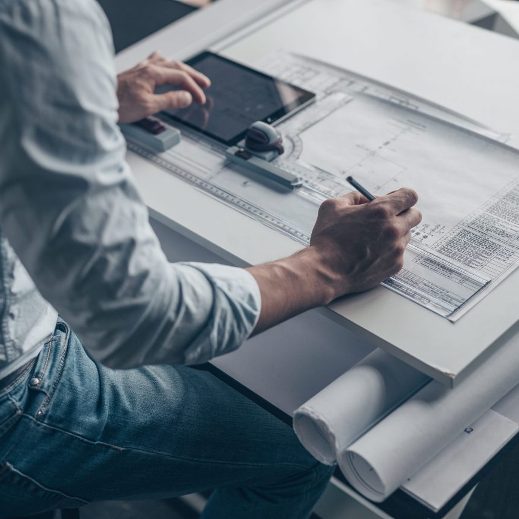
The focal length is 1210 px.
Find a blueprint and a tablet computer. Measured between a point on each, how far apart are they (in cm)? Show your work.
Blueprint: pixel (394, 156), depth: about 160.3 cm
Tablet computer: pixel (237, 100), depth: about 173.2 cm
Offset across the image: about 22.8 cm
Depth offset = 173.2 - 160.3 = 12.9 cm
Straight-line distance = sqrt(offset across the image^2 + depth offset^2) = sqrt(22.8^2 + 12.9^2) = 26.2 cm
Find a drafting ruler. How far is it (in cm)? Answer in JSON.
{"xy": [222, 194], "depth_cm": 159.7}
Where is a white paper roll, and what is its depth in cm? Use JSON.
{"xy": [480, 387], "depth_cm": 138.1}
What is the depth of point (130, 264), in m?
1.206
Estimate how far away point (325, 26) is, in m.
1.905
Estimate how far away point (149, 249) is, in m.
1.227
